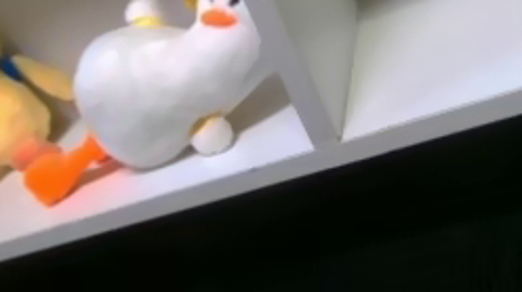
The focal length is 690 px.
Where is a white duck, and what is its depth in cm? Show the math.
Location: (161, 76)
Opposite edges: (109, 34), (166, 163)
Apparent span = √((166 - 109)² + (163 - 34)²) = 141 px
Physical span ≈ 7.5 cm
Distance = focal length × physical span / apparent span = 690 × 7.5 / 141 = 36.7 cm
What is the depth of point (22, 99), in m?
0.477
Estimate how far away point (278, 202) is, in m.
0.463
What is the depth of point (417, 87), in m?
0.326
